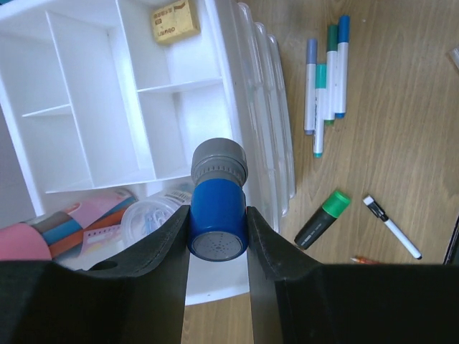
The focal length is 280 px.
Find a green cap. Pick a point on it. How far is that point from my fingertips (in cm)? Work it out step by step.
Where the fingertips would meet: at (219, 210), depth ≈ 14.9 cm
Green cap: at (338, 201), depth ≈ 39.1 cm
Ahead = object depth − fingertip depth = 39.1 − 14.9 = 24.2 cm
Right of the fingertips ≈ 15.6 cm
Down from the fingertips ≈ 1.7 cm
Total distance = √(ahead² + right² + down²) = √(24.2² + 15.6² + 1.7²) = 28.8 cm
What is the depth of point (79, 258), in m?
0.211
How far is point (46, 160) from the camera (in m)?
0.231
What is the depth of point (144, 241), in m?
0.094
